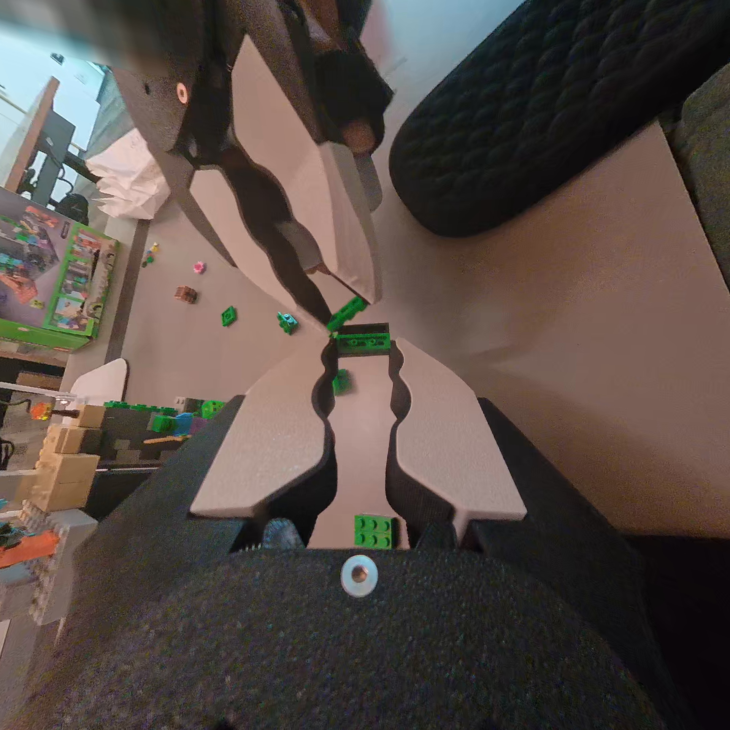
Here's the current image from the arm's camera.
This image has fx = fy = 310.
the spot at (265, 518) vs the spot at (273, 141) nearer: spot at (265, 518)
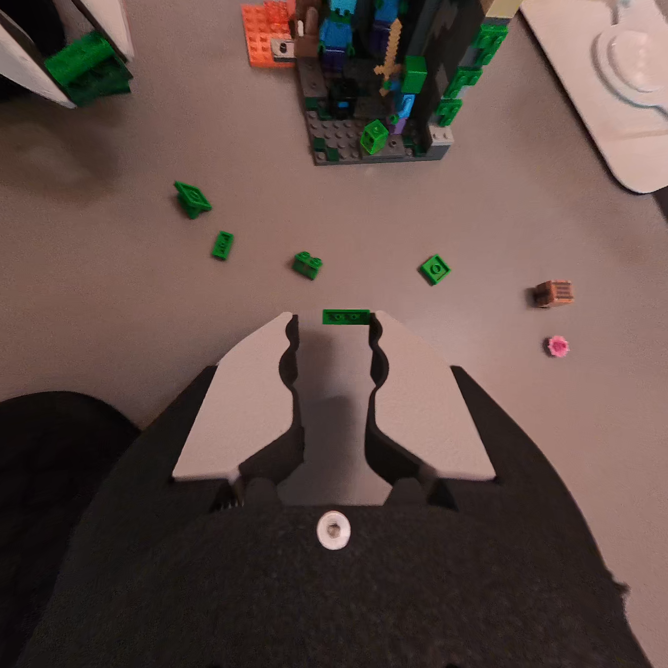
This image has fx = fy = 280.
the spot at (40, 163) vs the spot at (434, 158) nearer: spot at (40, 163)
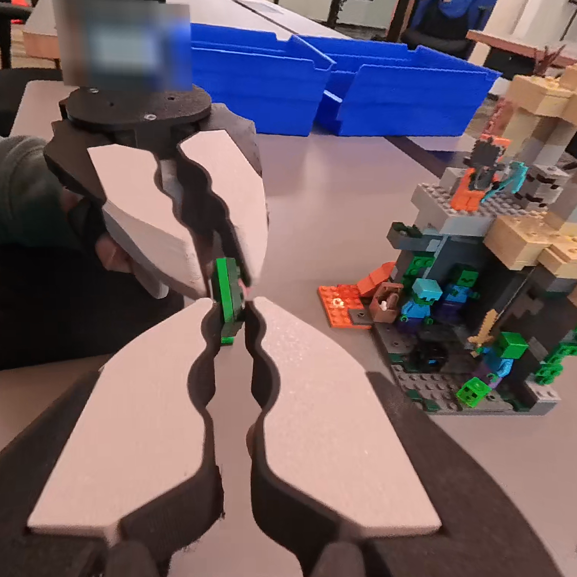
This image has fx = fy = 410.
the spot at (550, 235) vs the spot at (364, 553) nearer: spot at (364, 553)
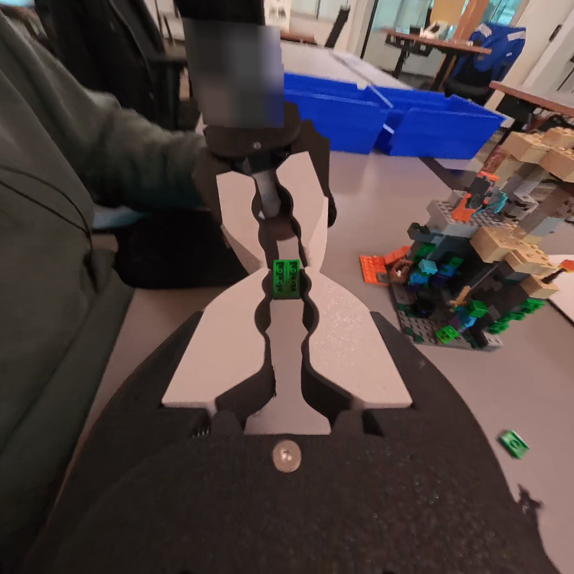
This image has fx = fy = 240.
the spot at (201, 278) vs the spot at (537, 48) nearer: spot at (201, 278)
